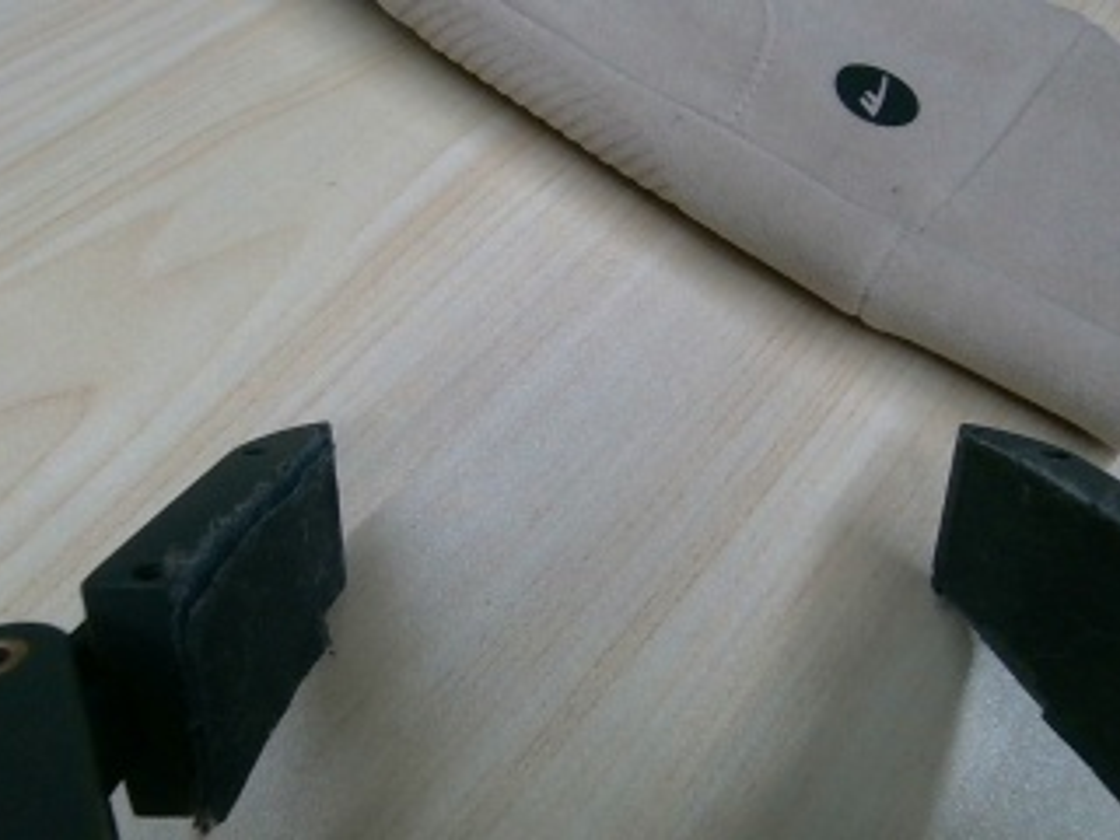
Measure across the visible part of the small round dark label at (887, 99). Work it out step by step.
Real size ≈ 1.4 cm
Opposite edges: (839, 83), (918, 110)
Apparent size = √((918 - 839)² + (110 - 83)²) = 83 px
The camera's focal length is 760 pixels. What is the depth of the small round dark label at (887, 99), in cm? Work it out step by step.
Distance from the camera = focal length · real size / apparent size = 760 · 1.4 / 83 = 12.8 cm
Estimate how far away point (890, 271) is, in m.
0.116
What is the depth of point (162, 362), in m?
0.121
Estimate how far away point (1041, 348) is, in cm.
11.1
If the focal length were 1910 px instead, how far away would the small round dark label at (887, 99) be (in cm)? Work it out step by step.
Distance from the camera = focal length · real size / apparent size = 1910 · 1.4 / 83 = 32.2 cm
